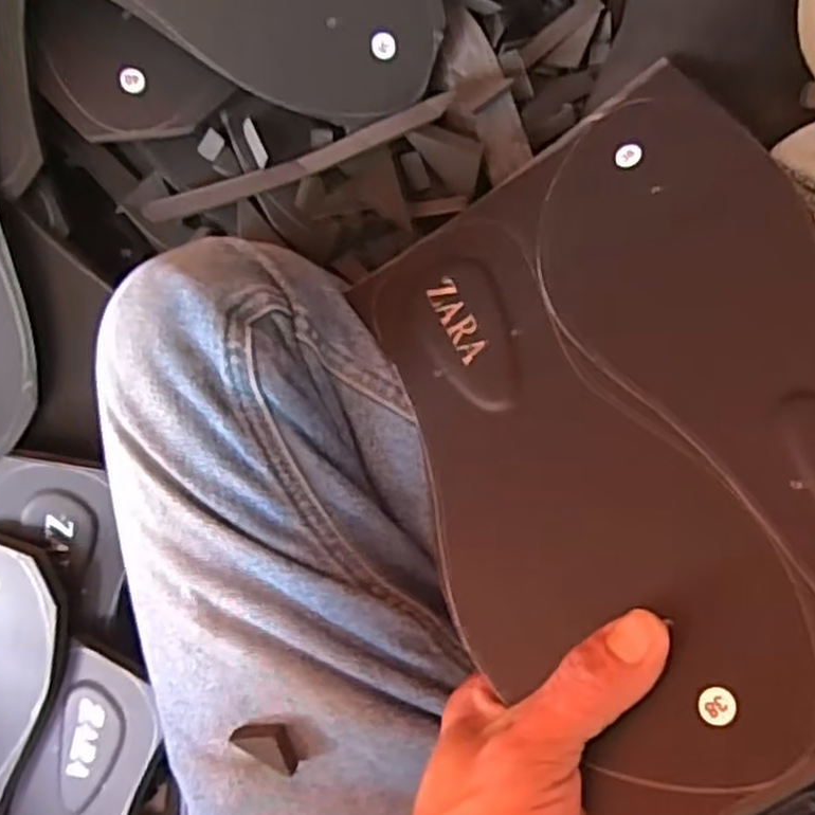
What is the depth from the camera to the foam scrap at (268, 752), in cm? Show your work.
Edge pixels: (233, 730), (297, 768)
Real size parallel to the image plane: about 3.0 cm
Size in the image = sqrt((297 - 233)^2 + (768 - 730)^2) = 74 px
Focal length: about 820 px
Distance = focal length * real size / size in the image = 820 * 3.0 / 74 = 33.2 cm
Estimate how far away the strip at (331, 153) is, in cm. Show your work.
Edge pixels: (149, 221), (511, 81)
Real size parallel to the image plane: about 18.6 cm
Size in the image = sqrt((511 - 149)^2 + (221 - 81)^2) = 388 px
Distance = focal length * real size / size in the image = 820 * 18.6 / 388 = 39.3 cm
